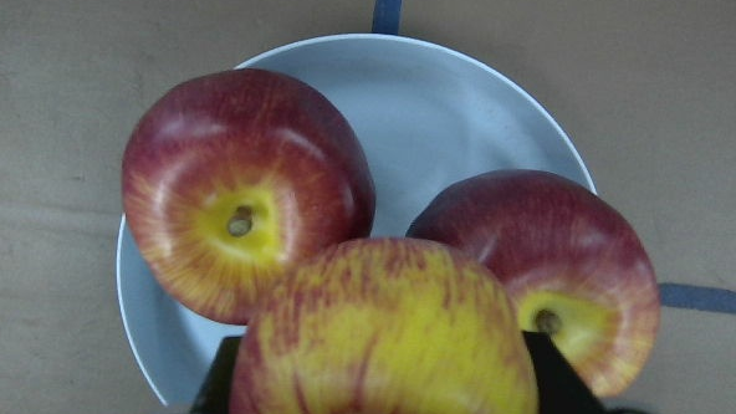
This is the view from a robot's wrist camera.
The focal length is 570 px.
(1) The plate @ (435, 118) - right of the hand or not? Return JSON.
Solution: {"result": true}
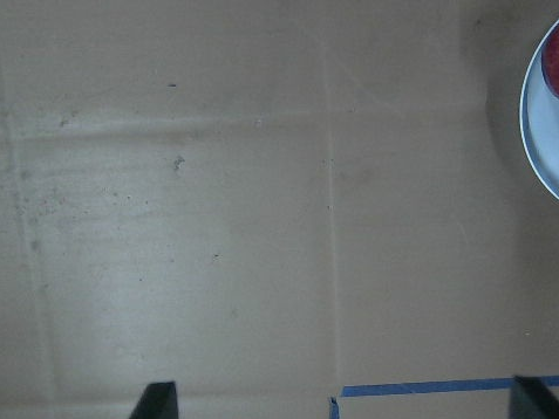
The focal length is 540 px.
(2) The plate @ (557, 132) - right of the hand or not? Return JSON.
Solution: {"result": true}
